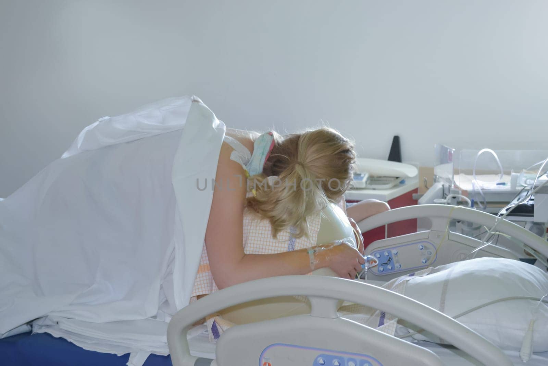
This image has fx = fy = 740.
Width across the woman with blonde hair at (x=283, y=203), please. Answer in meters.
roughly 0.475 m

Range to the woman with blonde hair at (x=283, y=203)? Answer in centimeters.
roughly 183.4 cm

